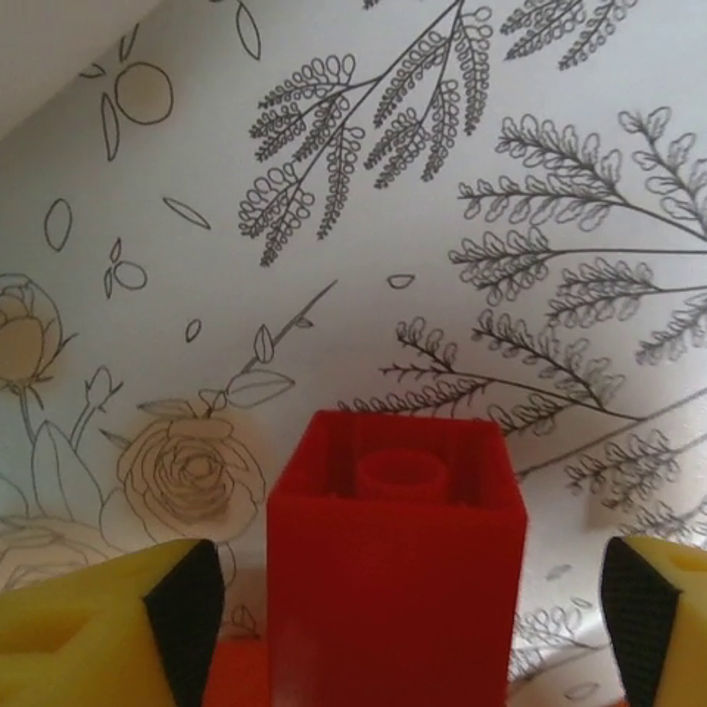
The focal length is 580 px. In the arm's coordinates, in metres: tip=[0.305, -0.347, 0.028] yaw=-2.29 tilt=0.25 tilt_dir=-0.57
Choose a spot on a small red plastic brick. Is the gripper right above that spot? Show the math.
Small red plastic brick: at (395, 544)
Where the gripper would land: (410, 564)
Error right in the picture ≈ -0.001 m
Error up in the picture ≈ 0.016 m
Picture right, in the arm's axes = (cos(yaw), sin(yaw)) = (cos(-2.29), sin(-2.29)) = (-0.659, -0.752)
Picture up, in the arm's axes = (-sin(yaw), cos(yaw)) = (0.752, -0.659)
Move = error right * picture right + error up * picture up = -0.001 * (-0.659, -0.752) + 0.016 * (0.752, -0.659) = (0.013, -0.010) m
New position = tip + move = (0.305, -0.347) + (0.013, -0.010) = (0.318, -0.357) m
Distance to move = sqrt(0.013^2 + (-0.010)^2) = 0.016 m
Lined up (within 0.02 m)? 0.016 < 0.02, so yes
